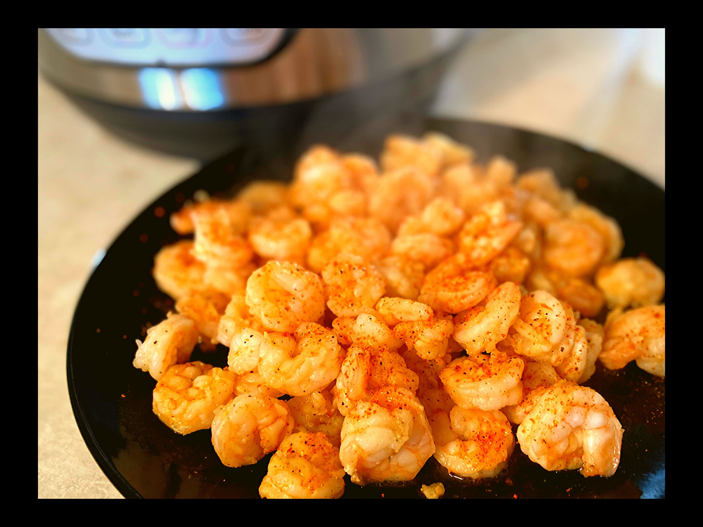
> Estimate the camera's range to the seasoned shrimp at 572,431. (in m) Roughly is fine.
0.28
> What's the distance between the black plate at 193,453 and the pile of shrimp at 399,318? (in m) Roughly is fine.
0.10
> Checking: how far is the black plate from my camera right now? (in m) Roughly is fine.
0.29
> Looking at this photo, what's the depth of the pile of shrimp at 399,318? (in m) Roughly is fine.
0.30
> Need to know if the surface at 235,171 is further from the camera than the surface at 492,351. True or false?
true
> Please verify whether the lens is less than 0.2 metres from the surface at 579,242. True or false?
false
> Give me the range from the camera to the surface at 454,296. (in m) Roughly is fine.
0.31
